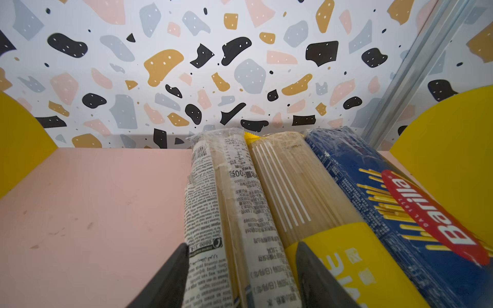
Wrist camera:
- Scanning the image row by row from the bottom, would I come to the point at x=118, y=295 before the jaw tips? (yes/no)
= yes
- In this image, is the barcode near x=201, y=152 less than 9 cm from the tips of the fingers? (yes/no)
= no
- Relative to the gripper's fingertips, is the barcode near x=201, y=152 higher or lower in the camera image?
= higher
